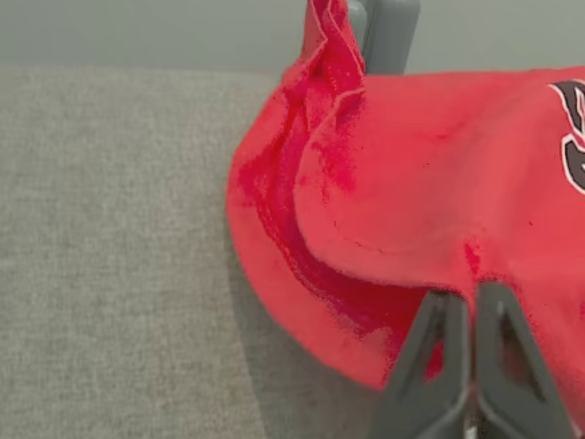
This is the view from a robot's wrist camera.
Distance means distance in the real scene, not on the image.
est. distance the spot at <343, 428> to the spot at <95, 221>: 9.7 centimetres
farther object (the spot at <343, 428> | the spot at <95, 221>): the spot at <95, 221>
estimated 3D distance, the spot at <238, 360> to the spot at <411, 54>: 50.8 centimetres
